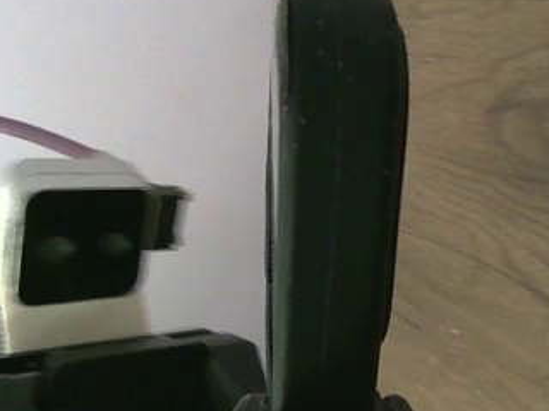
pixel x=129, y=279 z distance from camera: 0.228 m.
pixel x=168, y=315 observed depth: 0.701 m.
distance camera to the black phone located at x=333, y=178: 0.073 m.
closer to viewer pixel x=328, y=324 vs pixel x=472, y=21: Pixel x=328, y=324.
